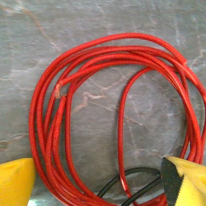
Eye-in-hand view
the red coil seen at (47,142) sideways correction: 1.1 inches to the left.
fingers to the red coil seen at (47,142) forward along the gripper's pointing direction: 0.2 inches.
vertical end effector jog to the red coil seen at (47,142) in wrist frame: 0.5 inches up.
